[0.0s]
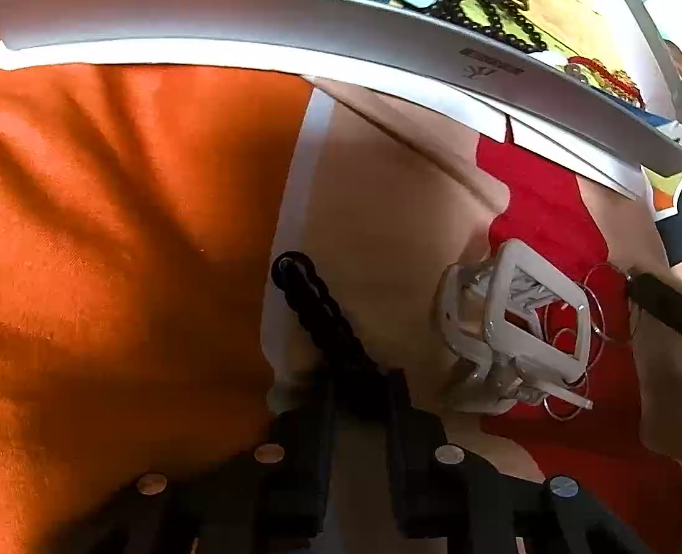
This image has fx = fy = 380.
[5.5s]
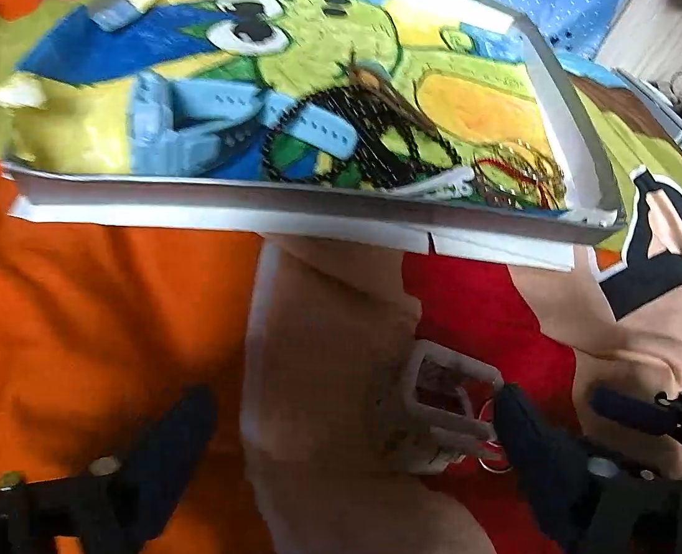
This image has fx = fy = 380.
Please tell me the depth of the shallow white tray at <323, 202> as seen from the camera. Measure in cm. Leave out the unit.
16.3
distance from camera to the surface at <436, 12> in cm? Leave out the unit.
27.6
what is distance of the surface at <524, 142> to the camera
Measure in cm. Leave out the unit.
23.6
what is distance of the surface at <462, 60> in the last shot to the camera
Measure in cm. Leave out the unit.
25.7
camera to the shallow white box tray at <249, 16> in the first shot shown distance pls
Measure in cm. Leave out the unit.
9.3
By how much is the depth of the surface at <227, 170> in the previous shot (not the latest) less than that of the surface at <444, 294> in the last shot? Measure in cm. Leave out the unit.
8.7
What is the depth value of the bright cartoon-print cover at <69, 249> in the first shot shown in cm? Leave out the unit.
7.5
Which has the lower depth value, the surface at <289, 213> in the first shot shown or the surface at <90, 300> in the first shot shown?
surface at <90, 300> in the first shot shown
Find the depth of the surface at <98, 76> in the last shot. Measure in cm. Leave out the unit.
17.2
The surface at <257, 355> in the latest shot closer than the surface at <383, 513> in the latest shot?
No
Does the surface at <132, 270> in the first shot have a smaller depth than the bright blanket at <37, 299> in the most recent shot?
Yes
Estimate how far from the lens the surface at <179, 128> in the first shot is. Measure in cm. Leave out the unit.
10.6
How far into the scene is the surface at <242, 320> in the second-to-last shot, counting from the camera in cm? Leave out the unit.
10.4
